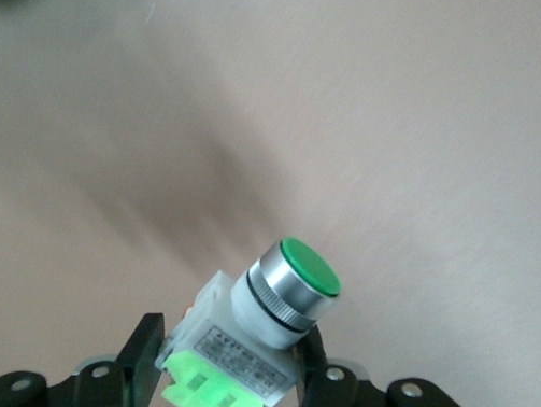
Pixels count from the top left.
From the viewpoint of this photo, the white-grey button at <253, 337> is 13 cm away.
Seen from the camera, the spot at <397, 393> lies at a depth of 11 cm.
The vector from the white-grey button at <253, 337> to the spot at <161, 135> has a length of 11 cm.
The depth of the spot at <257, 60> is 19 cm.
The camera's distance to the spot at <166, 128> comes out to 20 cm.
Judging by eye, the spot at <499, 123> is 19 cm from the camera.
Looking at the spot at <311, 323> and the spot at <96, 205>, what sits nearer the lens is the spot at <311, 323>.
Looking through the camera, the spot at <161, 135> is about 20 cm away.
